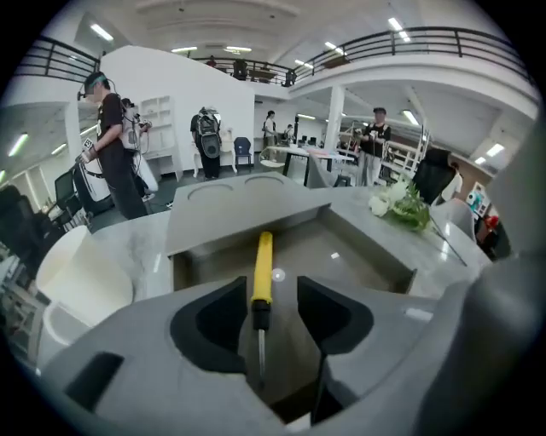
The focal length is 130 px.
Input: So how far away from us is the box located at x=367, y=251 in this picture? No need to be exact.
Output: 16 cm.
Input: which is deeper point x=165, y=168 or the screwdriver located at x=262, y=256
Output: Point x=165, y=168.
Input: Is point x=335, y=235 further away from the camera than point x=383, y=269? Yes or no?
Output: Yes.
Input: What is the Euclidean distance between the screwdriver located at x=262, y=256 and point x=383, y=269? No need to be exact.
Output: 17 cm.
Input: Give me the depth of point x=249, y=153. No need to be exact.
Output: 309 cm.
